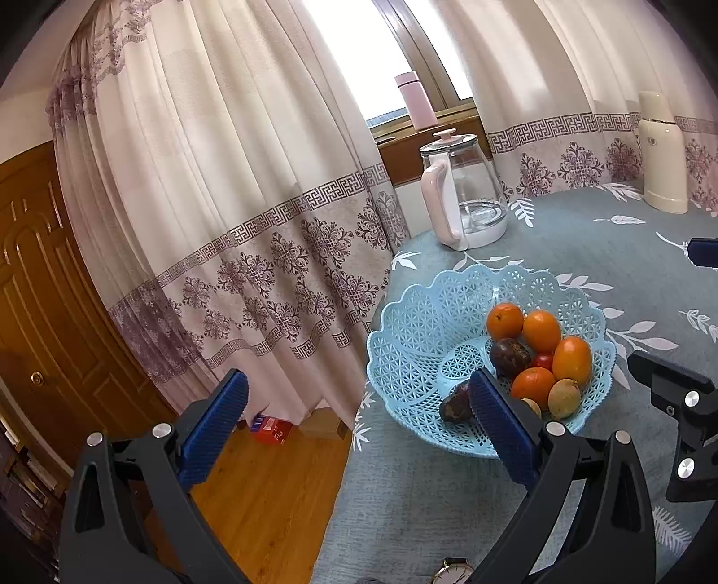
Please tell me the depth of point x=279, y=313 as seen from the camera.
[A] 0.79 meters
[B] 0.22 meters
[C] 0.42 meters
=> [A] 0.79 meters
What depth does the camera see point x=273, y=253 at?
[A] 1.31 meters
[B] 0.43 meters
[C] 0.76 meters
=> [C] 0.76 meters
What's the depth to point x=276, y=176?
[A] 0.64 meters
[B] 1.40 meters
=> [A] 0.64 meters
